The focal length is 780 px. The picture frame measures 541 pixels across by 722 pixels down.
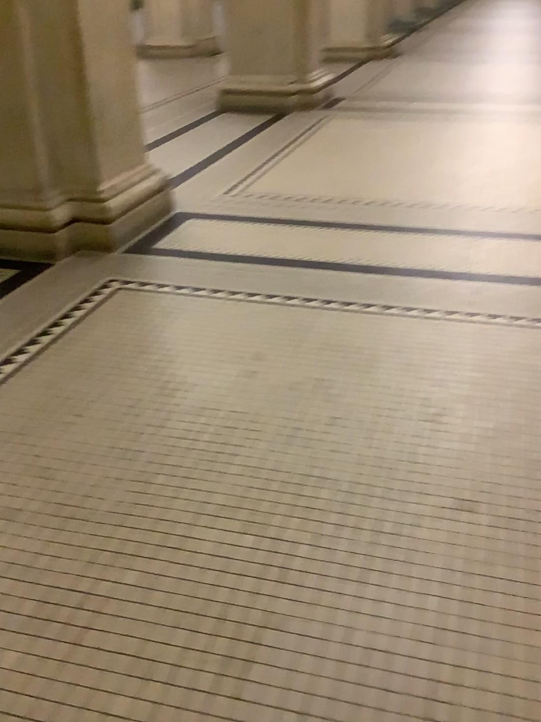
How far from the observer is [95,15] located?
3.38m

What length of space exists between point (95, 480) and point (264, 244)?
1.88m

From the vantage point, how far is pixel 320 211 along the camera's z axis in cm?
408

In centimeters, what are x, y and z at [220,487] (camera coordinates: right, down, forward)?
(-13, 32, 199)

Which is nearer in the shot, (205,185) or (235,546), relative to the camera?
(235,546)

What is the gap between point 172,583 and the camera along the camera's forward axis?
5.55 ft

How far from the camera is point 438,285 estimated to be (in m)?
3.16

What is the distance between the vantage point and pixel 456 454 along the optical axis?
6.80ft

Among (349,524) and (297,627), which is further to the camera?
(349,524)

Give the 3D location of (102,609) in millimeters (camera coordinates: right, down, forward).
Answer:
(-350, 517, 1632)

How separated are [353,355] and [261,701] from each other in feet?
4.59

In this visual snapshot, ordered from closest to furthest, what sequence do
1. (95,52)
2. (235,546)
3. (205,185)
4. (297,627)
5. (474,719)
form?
1. (474,719)
2. (297,627)
3. (235,546)
4. (95,52)
5. (205,185)

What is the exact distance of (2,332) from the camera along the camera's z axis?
2894 mm

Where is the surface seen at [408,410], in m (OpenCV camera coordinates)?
(0.41, 0.15, 2.29)

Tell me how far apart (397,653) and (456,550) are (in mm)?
332

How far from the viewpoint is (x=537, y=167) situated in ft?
15.3

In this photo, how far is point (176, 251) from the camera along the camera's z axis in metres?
3.61

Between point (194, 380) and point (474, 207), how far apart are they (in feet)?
7.20

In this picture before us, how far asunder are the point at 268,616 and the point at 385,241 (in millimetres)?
2398

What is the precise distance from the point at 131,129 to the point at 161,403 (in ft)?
5.97

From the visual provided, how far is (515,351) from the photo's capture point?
260 centimetres

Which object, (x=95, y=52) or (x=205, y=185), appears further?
(x=205, y=185)

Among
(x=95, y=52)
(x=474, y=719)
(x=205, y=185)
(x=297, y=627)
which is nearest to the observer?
(x=474, y=719)
